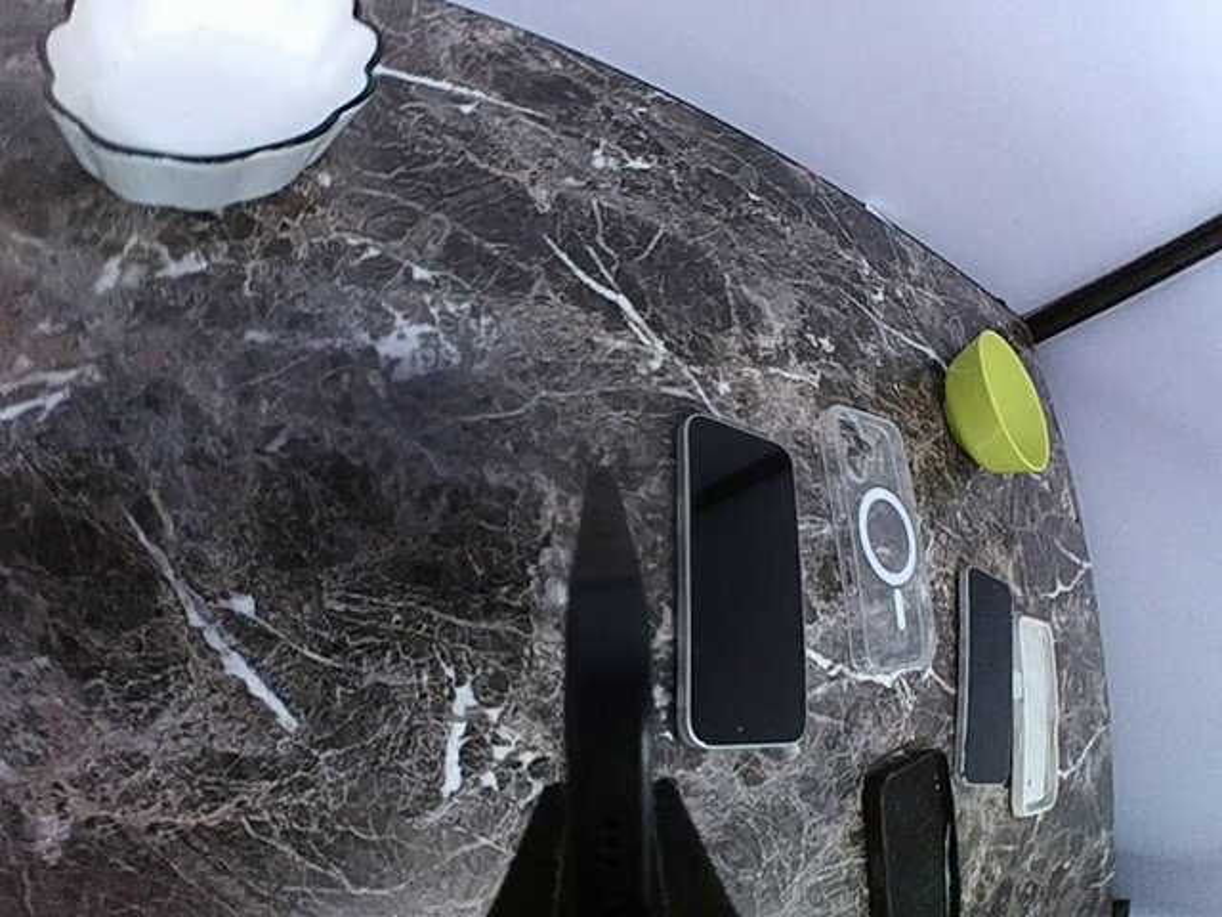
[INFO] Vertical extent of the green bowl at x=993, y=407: 2.1in
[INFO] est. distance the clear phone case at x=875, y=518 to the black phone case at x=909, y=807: 6.5in
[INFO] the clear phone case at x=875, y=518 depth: 13.7in
